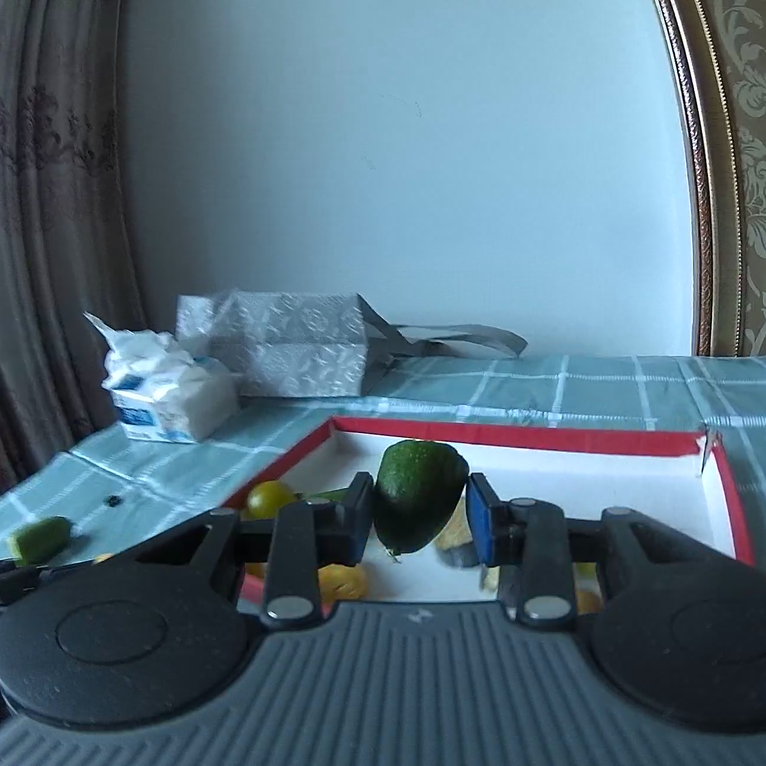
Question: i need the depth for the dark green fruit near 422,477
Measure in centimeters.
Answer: The camera is 12.3 centimeters from the dark green fruit near 422,477.

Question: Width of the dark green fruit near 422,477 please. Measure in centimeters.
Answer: 2.4 centimeters wide.

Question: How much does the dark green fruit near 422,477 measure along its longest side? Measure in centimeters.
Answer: 3.5 centimeters or so.

